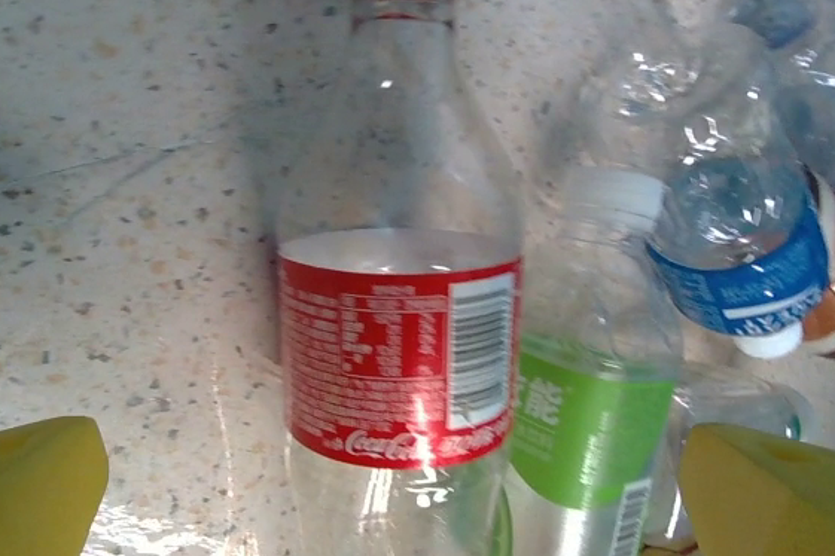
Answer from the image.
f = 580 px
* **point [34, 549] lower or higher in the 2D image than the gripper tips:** lower
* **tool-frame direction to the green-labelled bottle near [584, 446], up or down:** down
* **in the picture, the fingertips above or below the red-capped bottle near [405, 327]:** below
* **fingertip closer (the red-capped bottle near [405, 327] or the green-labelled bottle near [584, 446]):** the red-capped bottle
